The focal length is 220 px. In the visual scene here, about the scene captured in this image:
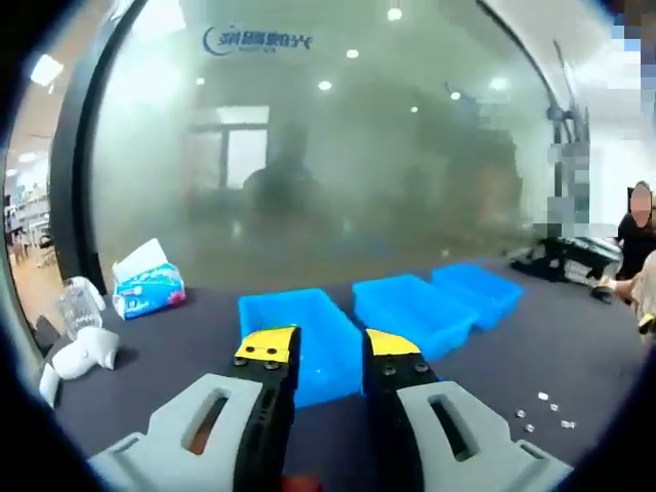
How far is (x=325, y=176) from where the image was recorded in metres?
0.422

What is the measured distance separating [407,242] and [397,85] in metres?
0.399

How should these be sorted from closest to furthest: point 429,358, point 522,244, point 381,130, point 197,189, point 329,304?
1. point 429,358
2. point 329,304
3. point 197,189
4. point 381,130
5. point 522,244

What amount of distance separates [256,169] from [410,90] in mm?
420

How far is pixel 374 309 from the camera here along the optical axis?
273 millimetres

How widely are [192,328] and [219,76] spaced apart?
45.1 centimetres

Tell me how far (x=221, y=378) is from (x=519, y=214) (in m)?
1.157

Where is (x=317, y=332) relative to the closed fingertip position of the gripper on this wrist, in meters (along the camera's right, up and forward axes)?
(-0.021, -0.072, 0.137)

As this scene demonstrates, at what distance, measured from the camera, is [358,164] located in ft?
1.438

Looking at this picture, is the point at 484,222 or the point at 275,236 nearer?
the point at 275,236

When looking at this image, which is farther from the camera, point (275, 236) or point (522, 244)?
point (522, 244)

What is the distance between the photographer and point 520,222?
2.540 feet

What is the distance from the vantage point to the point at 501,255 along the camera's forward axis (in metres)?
0.655

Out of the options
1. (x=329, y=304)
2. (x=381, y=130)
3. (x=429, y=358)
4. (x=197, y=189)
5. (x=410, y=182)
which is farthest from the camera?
(x=410, y=182)

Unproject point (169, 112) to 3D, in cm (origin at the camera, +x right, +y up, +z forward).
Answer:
(-32.1, 24.3, 27.6)

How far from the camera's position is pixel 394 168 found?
470 millimetres

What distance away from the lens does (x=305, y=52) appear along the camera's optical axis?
33.4 cm

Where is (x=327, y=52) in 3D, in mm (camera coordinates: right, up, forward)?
(-17, 403, 348)

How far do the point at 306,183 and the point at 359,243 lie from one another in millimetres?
175

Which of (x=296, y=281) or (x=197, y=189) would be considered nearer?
(x=197, y=189)

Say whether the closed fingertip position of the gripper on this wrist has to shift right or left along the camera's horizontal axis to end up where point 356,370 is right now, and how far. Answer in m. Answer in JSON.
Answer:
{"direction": "right", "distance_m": 0.022}

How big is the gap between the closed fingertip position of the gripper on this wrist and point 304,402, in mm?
113

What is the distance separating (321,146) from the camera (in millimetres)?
403

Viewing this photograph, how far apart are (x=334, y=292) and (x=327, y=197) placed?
0.622 ft

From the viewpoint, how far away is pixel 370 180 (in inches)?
18.03

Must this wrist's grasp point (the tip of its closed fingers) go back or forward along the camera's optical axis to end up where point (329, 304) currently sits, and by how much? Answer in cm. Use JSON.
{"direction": "forward", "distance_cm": 14.8}

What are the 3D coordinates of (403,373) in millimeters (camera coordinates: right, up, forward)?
(25, -49, 65)
